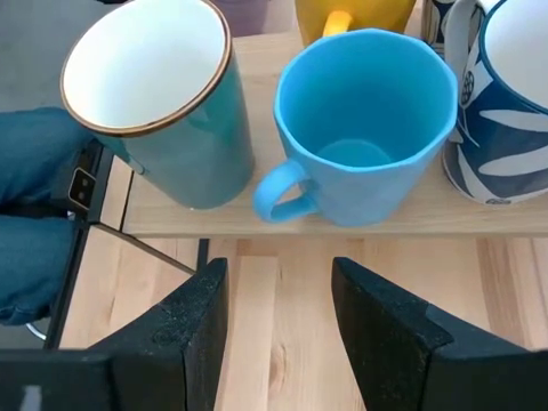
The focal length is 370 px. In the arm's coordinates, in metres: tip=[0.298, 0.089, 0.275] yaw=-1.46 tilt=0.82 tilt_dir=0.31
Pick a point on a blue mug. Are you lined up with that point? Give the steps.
Blue mug: pixel (367, 126)
Where the gripper would land, going straight down: (320, 349)
Offset right in the picture ≈ 0.050 m
Offset up in the picture ≈ 0.138 m
Picture right, in the arm's axes = (cos(yaw), sin(yaw)) = (cos(-1.46), sin(-1.46)) = (0.111, -0.994)
Picture up, in the arm's axes = (-sin(yaw), cos(yaw)) = (0.994, 0.111)
Move = offset right × picture right + offset up × picture up = 0.050 × (0.111, -0.994) + 0.138 × (0.994, 0.111) = (0.143, -0.034) m
New position = tip + move = (0.298, 0.089) + (0.143, -0.034) = (0.441, 0.055) m
Length of the move = √(0.143² + (-0.034)²) = 0.147 m
Lined up (within 0.02 m)? 0.147 ≥ 0.02, so no
